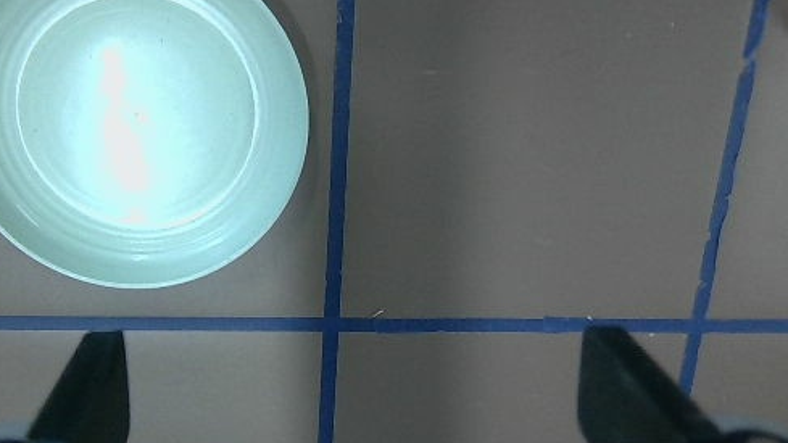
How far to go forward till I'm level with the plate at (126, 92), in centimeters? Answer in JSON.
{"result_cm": 27.4}
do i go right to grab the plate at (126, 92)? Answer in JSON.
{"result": false}
